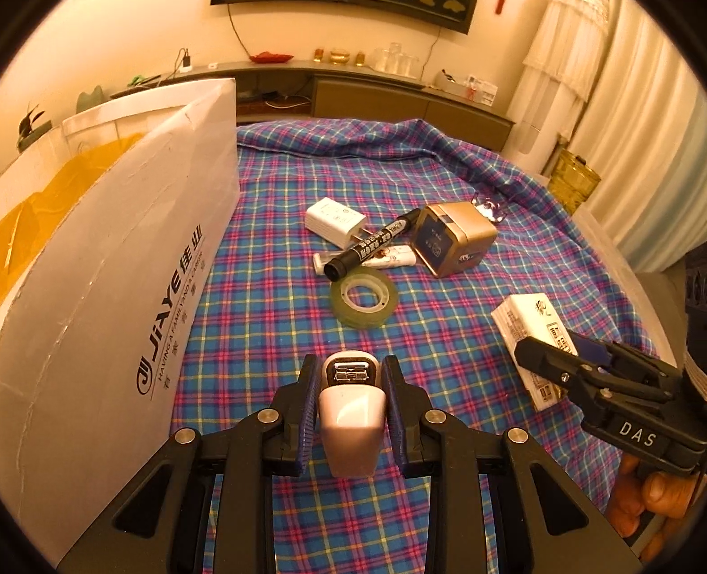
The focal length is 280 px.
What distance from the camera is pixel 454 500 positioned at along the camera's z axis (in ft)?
0.148

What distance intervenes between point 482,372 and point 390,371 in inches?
4.17

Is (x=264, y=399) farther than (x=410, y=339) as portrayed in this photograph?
No

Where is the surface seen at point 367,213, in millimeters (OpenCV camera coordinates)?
(14, -70, 259)

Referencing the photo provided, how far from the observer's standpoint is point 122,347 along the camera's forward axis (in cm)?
7.5

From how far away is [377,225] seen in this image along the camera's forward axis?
25.1cm

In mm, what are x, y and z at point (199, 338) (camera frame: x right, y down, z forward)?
(-98, 33, 155)

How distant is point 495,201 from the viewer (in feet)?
1.024

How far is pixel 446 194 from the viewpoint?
319mm

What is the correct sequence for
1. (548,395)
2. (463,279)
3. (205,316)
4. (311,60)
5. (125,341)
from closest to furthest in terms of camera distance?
(125,341)
(548,395)
(205,316)
(463,279)
(311,60)

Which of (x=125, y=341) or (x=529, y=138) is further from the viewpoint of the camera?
(x=529, y=138)

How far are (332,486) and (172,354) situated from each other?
0.111 metres

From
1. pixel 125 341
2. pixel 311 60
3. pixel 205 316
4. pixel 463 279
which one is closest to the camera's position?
pixel 125 341

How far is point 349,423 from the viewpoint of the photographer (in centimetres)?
9.0

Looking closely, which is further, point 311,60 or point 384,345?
point 311,60

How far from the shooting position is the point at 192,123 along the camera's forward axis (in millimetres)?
110

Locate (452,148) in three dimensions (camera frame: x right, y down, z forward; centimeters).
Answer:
(13.3, -18.7, 32.2)

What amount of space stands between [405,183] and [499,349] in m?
0.208

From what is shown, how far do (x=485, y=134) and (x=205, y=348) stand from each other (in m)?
1.739

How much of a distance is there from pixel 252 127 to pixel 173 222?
246 mm

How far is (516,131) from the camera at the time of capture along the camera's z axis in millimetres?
1316

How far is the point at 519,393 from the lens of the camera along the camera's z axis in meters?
0.169

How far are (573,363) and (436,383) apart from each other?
8.8 centimetres
